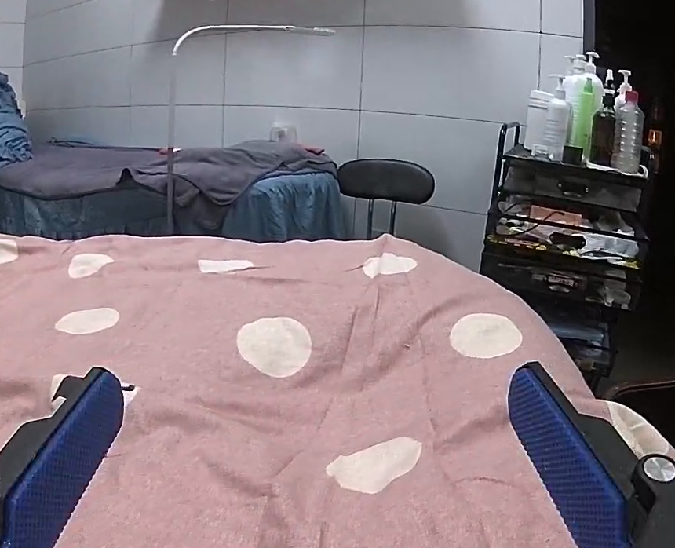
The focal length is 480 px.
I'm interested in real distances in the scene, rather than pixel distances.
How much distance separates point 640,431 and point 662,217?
128.16 inches

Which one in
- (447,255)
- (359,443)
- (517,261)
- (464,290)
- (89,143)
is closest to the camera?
(359,443)

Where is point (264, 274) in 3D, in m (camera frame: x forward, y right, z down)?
(0.551, -0.084, 0.001)

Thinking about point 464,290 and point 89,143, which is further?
point 89,143

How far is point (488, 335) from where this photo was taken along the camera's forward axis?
1.385 feet

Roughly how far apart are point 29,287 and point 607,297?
95.8 centimetres

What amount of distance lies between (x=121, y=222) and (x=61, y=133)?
1.66 m

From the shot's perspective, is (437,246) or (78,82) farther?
(78,82)

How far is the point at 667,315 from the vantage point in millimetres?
2264

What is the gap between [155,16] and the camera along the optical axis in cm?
186.0

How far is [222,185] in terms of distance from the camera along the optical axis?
111.5cm

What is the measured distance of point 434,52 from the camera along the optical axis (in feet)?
4.66

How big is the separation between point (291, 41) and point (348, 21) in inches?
9.32

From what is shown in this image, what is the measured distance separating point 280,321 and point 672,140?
11.189ft

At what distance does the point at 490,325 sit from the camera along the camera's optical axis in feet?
1.43

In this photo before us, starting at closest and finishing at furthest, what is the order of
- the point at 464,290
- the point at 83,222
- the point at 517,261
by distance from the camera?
the point at 464,290
the point at 517,261
the point at 83,222

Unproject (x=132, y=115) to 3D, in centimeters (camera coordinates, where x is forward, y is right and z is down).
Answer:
(206.0, -97.6, -74.5)

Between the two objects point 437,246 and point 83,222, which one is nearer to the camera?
point 83,222

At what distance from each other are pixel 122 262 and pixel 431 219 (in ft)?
3.83

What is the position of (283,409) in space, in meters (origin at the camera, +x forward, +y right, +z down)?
(0.378, -0.042, 0.110)

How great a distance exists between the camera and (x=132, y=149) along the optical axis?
1.88 metres

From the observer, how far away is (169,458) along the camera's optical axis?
260 mm

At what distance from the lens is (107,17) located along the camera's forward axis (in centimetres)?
199.5
